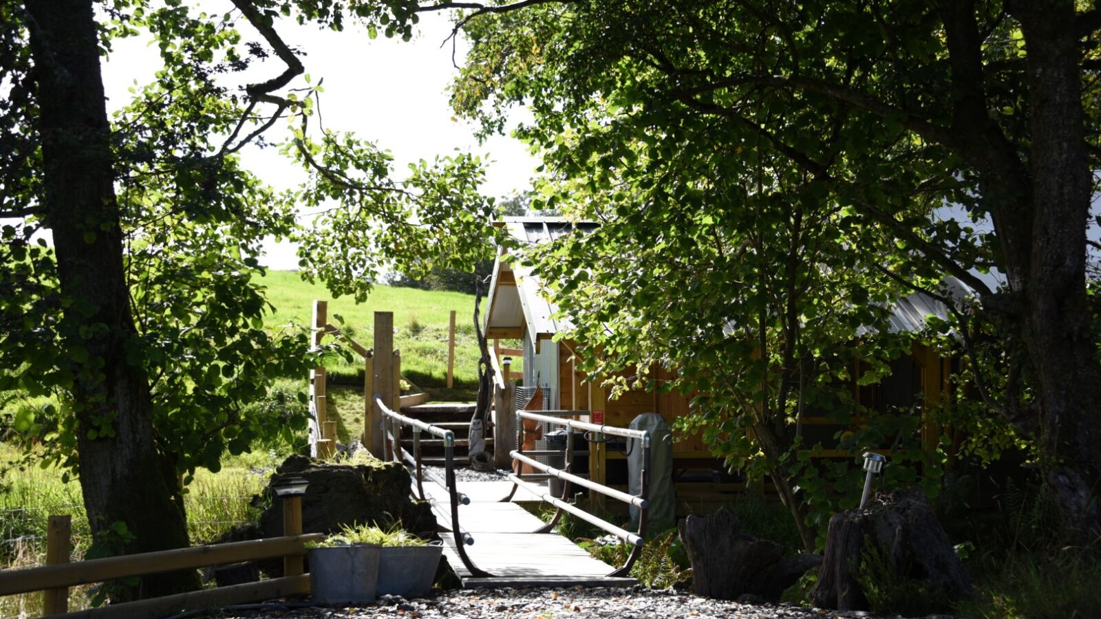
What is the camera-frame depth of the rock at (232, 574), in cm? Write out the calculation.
Edges: (213, 578), (259, 570)
Real span across the view: about 33.2 cm
Span in pixels = sqrt((259 - 213)^2 + (578 - 570)^2) = 47 px
Focal length: about 1050 px
Distance = focal length * real span / span in pixels = 1050 * 33.2 / 47 = 741.7 cm
